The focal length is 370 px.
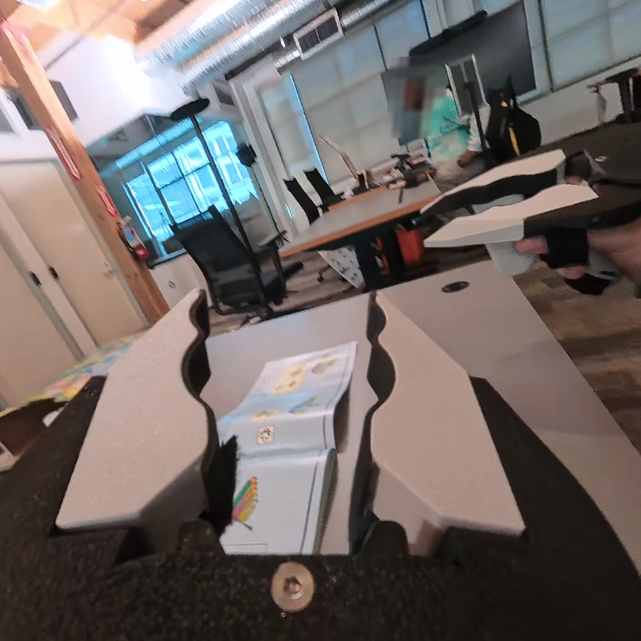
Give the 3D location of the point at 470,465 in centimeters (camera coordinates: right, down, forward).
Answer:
(2.8, 2.8, 7.2)

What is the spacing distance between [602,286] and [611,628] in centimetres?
32.6

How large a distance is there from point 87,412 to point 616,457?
252mm

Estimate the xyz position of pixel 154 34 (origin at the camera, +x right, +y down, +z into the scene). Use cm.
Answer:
(-189.4, -322.5, 412.2)

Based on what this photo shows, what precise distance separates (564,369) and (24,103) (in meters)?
5.931

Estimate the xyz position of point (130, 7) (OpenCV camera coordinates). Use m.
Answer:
(-2.178, -3.542, 4.125)

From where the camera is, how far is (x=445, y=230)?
0.935 feet

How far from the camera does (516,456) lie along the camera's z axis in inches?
2.96

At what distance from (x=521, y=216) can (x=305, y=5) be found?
553.9cm

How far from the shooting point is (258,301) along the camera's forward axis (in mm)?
2278

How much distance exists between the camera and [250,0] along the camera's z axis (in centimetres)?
394.9

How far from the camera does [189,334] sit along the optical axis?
0.103m

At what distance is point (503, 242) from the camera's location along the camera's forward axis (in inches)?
10.95

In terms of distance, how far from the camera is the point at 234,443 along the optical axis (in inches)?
12.62

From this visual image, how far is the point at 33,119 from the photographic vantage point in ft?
13.829

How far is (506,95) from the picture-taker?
102.81 inches
